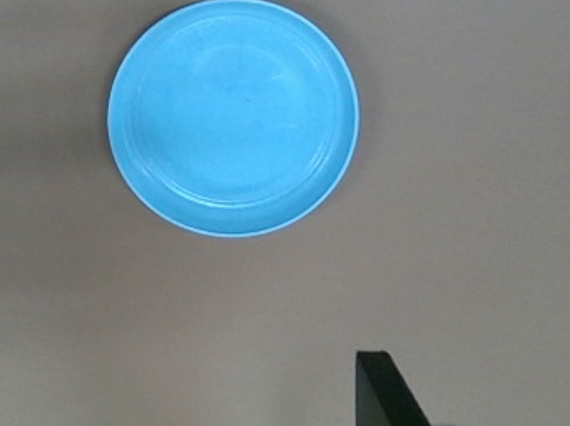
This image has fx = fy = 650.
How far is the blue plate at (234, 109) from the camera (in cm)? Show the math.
True size ≈ 19.5 cm
Opposite edges: (109, 117), (358, 117)
Size in the image = 358 - 109 = 249 px
Depth = focal length × true size / size in the image = 650 × 19.5 / 249 = 50.9 cm
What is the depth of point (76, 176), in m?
0.547
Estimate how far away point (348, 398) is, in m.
0.620
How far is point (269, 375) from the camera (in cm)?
61.1
